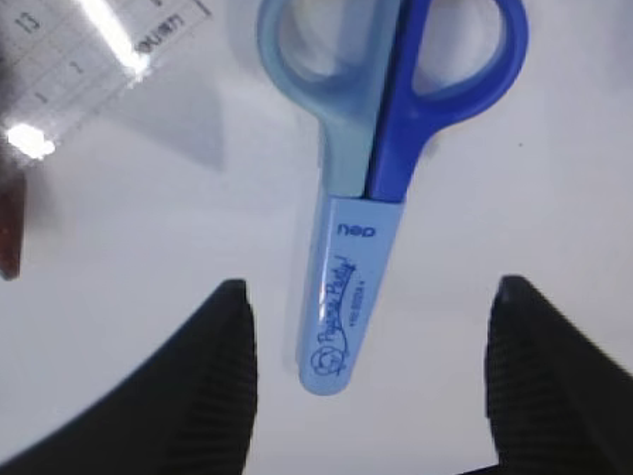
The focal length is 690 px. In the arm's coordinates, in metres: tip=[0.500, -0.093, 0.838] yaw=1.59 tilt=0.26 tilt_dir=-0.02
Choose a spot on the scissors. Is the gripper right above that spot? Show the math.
Scissors: at (377, 123)
Going straight down, the gripper lands at: (367, 165)
Gap right in the image ≈ 0.002 m
Gap up in the image ≈ 0.009 m
Image right, in the arm's axes = (cos(yaw), sin(yaw)) = (cos(1.59), sin(1.59)) = (-0.019, 1.000)
Image up, in the arm's axes = (-sin(yaw), cos(yaw)) = (-1.000, -0.019)
Move = gap right × image right + gap up × image up = 0.002 × (-0.019, 1.000) + 0.009 × (-1.000, -0.019) = (-0.009, 0.002) m
Goal = tip + move = (0.500, -0.093) + (-0.009, 0.002) = (0.491, -0.091) m
Distance to move = √((-0.009)² + 0.002²) = 0.009 m
Lined up (within 0.02 m)? 0.009 < 0.02, so yes
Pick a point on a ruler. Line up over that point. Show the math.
Ruler: at (72, 16)
Going straight down, the gripper lands at: (367, 165)
Gap right in the image ≈ -0.051 m
Gap up in the image ≈ 0.038 m
Image right, in the arm's axes = (cos(yaw), sin(yaw)) = (cos(1.59), sin(1.59)) = (-0.019, 1.000)
Image up, in the arm's axes = (-sin(yaw), cos(yaw)) = (-1.000, -0.019)
Move = gap right × image right + gap up × image up = -0.051 × (-0.019, 1.000) + 0.038 × (-1.000, -0.019) = (-0.037, -0.052) m
Goal = tip + move = (0.500, -0.093) + (-0.037, -0.052) = (0.463, -0.145) m
Distance to move = √((-0.037)² + (-0.052)²) = 0.064 m
Lined up before moving (within 0.02 m)? 0.064 ≥ 0.02, so no
